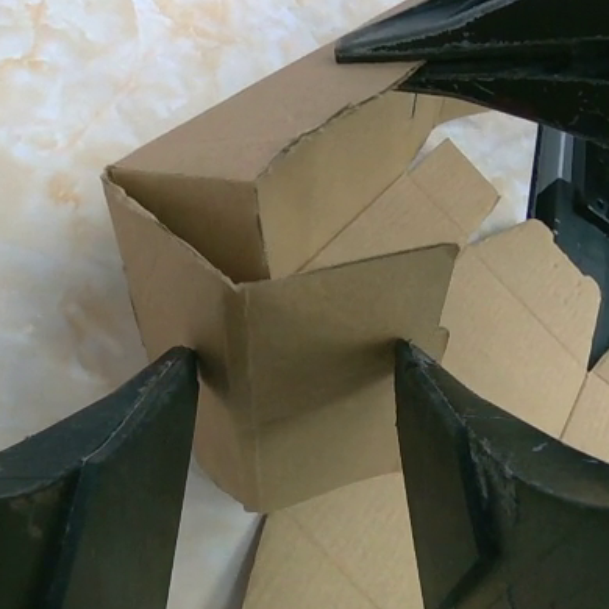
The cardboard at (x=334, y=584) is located 101 millimeters from the end effector's fingertips.
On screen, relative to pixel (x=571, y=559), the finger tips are higher.
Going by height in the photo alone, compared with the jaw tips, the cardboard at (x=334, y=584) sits lower.
